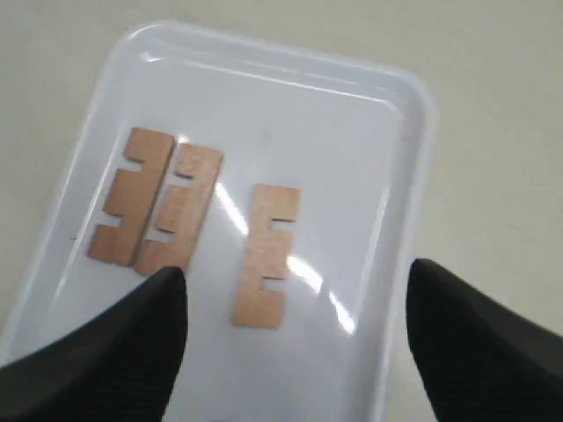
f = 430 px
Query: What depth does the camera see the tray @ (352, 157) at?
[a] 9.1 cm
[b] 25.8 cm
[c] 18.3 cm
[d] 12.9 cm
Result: b
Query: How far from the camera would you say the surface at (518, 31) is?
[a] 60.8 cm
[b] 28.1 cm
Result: b
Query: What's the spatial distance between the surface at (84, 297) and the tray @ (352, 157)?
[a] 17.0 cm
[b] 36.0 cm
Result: a
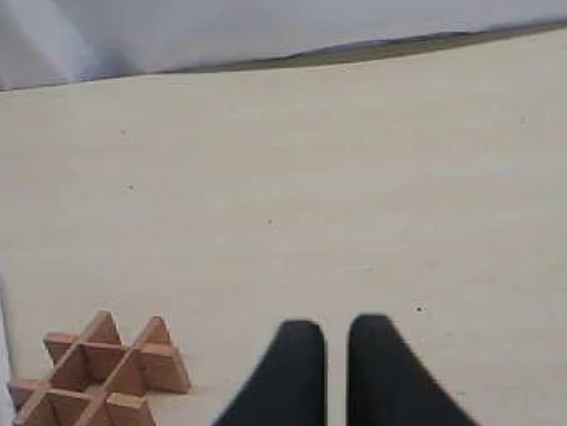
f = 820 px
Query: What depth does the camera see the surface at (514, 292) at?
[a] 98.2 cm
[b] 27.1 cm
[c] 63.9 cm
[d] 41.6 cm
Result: d
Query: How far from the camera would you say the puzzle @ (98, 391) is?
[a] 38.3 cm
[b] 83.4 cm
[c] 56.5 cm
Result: a
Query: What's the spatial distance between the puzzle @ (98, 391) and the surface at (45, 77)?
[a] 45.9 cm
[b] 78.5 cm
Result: a
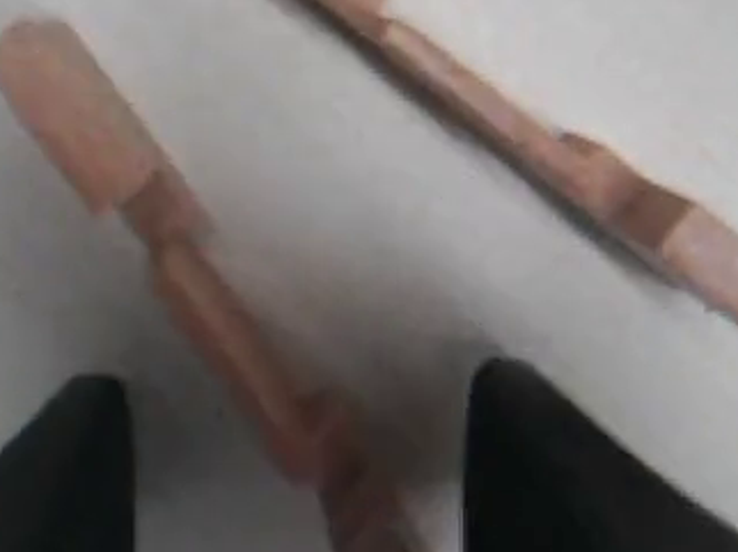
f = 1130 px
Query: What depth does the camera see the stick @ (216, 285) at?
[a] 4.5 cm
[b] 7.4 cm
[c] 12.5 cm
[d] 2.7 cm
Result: c
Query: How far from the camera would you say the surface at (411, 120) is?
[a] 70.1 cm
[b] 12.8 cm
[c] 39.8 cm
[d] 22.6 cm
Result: b
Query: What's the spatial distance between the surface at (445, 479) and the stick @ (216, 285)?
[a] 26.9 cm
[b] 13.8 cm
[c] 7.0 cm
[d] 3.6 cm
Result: d
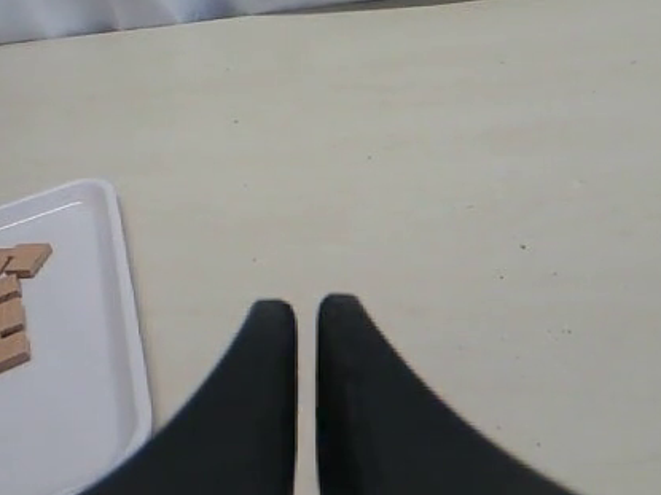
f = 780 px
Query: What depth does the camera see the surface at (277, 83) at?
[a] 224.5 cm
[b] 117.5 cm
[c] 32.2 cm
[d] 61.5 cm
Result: d
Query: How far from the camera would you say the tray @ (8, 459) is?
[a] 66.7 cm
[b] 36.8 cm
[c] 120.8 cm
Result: b
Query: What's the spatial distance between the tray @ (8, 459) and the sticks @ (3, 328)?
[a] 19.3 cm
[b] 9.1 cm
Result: b
